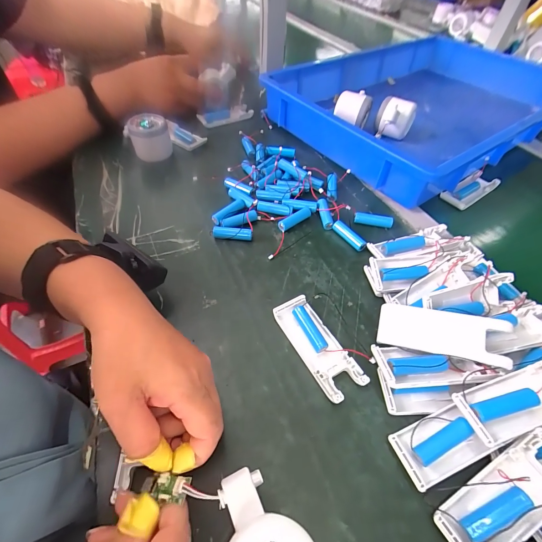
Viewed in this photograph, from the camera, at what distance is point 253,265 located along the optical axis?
353 mm

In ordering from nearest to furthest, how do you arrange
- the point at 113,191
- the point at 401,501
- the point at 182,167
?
1. the point at 401,501
2. the point at 113,191
3. the point at 182,167

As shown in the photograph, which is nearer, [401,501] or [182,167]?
[401,501]

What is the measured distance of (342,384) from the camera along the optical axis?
0.27 metres

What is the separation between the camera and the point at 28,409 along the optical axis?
0.696ft

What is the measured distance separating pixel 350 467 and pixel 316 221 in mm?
281

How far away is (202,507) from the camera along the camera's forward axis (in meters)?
0.21

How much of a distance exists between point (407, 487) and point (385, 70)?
79.0cm

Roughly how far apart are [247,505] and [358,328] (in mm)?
183

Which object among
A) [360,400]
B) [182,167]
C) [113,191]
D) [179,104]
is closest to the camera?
[360,400]

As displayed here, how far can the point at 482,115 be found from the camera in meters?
0.60

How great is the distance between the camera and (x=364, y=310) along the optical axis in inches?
12.53

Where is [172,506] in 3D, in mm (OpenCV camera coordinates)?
(-62, 147, 183)

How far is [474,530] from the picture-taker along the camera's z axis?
199mm

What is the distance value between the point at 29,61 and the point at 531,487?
6.884 feet

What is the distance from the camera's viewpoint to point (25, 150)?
0.46m

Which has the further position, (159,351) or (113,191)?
(113,191)

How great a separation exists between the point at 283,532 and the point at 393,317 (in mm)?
188

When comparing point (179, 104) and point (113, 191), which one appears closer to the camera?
point (113, 191)

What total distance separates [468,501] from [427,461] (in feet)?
0.11

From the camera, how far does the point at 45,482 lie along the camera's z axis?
0.658 feet

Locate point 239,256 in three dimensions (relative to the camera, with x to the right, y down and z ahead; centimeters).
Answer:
(-3.8, -1.8, 36.1)

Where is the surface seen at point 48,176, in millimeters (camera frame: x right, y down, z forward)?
(-344, -147, 452)
